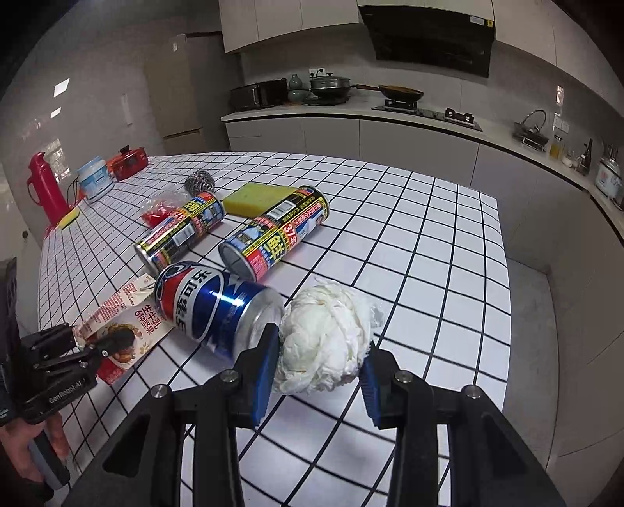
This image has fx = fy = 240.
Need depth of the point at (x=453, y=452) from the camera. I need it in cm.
5
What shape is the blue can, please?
The blue can is cylindrical.
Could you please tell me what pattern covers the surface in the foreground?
It has a white grid pattern with dark lines, like square tiles.
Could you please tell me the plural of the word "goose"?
Geese
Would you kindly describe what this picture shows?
A black gripper holds a crumpled white wad above a tiled-pattern table with cans and other items, in a kitchen with a stove and grey cabinets.
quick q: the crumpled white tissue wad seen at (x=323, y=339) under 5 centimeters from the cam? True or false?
False
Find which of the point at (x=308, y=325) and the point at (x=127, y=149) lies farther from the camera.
point at (x=127, y=149)
